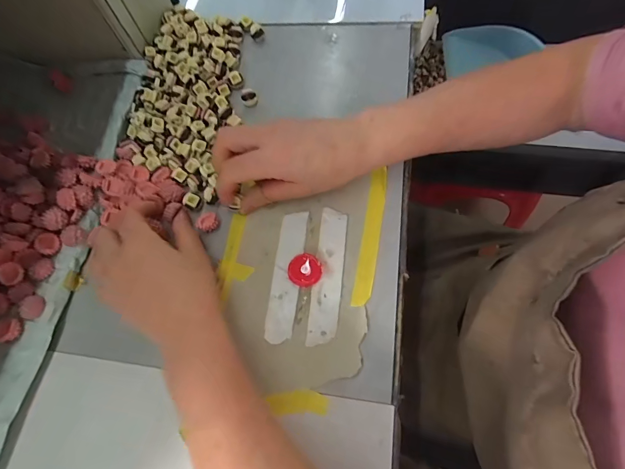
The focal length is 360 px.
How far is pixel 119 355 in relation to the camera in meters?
0.30

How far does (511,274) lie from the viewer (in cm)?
29.7

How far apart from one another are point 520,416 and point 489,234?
303 millimetres

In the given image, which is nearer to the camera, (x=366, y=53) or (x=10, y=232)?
(x=10, y=232)

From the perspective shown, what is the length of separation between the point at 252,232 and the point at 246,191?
3.7 centimetres

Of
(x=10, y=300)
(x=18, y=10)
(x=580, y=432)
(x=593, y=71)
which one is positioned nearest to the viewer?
(x=580, y=432)

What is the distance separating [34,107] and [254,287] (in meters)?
0.34

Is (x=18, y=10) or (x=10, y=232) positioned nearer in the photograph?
(x=10, y=232)

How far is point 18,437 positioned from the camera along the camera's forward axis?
275mm

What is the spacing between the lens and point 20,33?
461 millimetres

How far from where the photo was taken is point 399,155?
0.30 metres

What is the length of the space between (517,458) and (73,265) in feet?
1.24

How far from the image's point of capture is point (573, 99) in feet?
0.97

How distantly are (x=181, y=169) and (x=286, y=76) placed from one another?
0.17 meters

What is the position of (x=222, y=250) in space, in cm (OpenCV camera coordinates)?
(-8.4, 1.5, 33.2)

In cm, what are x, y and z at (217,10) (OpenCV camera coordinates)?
(-17.5, -41.2, 65.6)

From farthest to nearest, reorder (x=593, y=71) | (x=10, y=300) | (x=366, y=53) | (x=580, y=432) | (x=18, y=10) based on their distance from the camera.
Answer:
(x=18, y=10)
(x=366, y=53)
(x=10, y=300)
(x=593, y=71)
(x=580, y=432)

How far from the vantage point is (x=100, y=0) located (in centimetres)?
34.5

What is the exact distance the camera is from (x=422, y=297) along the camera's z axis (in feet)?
1.47

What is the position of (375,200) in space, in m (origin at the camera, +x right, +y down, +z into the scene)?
(0.057, -0.030, 0.320)

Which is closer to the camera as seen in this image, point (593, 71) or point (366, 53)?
point (593, 71)

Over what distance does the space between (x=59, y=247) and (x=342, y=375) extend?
0.906ft

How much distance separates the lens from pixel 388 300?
29.5cm
